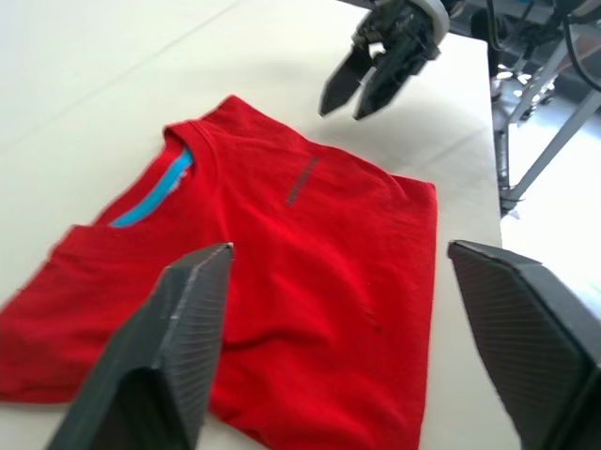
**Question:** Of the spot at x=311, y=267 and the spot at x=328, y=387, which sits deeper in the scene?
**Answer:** The spot at x=311, y=267.

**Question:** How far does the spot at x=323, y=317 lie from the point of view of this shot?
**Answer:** Roughly 22.5cm.

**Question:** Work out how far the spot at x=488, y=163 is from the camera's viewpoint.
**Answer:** Roughly 37.3cm.

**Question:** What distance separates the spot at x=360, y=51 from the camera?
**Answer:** Roughly 33.4cm.

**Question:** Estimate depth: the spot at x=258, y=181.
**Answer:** Roughly 29.5cm.

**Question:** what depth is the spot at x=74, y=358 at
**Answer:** Roughly 18.9cm.

